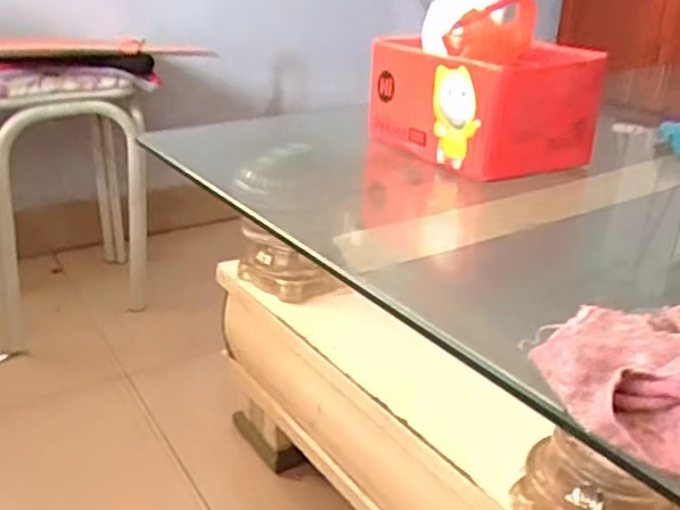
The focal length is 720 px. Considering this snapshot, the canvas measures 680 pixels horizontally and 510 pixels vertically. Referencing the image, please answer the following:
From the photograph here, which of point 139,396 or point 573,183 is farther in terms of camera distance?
point 573,183

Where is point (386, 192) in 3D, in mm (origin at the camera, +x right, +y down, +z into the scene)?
(56, -75, 873)

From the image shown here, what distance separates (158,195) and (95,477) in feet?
2.152

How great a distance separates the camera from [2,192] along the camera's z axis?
3.669 ft

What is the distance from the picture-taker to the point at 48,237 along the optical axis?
1473 millimetres

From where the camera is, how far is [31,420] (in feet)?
3.496

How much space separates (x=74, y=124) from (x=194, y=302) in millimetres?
404

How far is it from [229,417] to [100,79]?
1.808ft

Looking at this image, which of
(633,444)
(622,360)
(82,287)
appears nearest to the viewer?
(633,444)

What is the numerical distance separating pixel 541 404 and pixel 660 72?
1581 millimetres

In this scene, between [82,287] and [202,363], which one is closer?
[202,363]

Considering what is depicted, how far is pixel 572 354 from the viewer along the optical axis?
431mm

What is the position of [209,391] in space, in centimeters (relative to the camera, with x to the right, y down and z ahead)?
(-20.5, 21.3, 110.7)

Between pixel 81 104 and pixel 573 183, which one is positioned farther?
pixel 573 183

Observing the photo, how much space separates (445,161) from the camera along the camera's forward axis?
2.610 feet

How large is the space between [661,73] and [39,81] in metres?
1.427

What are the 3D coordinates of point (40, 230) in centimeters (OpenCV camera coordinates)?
(-62.5, -5.1, 145.9)

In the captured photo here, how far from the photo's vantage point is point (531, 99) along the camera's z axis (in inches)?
29.87

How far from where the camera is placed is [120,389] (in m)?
1.113

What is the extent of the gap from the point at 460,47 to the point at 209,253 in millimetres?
796

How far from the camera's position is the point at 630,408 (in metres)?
0.415

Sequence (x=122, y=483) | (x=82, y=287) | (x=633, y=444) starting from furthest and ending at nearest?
1. (x=82, y=287)
2. (x=122, y=483)
3. (x=633, y=444)

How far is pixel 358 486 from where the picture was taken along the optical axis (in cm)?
78.6
